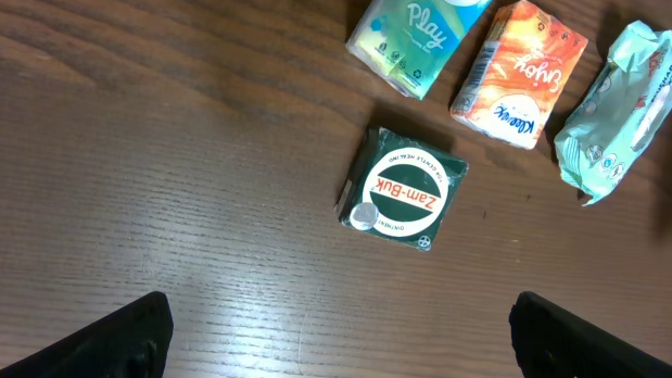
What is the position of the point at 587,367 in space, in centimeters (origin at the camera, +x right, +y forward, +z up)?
(4.7, 6.5, -3.3)

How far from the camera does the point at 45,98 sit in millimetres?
180

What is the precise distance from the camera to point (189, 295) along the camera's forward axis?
0.727 ft

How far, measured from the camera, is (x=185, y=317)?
22.4cm

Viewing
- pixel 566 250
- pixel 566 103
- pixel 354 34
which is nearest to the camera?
pixel 354 34

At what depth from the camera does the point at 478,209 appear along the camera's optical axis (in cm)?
25.5

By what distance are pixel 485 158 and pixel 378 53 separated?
116 mm

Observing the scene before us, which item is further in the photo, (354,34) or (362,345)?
(362,345)

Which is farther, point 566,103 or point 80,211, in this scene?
point 566,103

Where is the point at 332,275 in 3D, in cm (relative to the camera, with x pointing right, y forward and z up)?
(-0.2, 24.1, -5.9)

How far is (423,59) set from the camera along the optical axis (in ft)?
0.61

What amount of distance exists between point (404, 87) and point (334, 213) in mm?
89

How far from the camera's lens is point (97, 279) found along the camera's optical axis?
0.21m

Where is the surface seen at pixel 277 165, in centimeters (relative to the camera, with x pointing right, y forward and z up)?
(-3.6, 21.5, 1.4)

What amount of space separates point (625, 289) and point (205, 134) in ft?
1.22

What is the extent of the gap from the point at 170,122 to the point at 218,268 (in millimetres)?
93

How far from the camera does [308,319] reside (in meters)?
0.24

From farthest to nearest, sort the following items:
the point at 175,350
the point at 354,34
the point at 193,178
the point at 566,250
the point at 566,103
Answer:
1. the point at 566,250
2. the point at 566,103
3. the point at 175,350
4. the point at 193,178
5. the point at 354,34

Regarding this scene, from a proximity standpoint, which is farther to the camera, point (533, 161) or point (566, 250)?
point (566, 250)

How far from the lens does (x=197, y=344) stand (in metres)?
0.23

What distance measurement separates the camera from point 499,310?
0.28 m

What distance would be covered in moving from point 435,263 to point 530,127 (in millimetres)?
112

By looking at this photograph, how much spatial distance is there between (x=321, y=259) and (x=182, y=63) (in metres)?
0.14
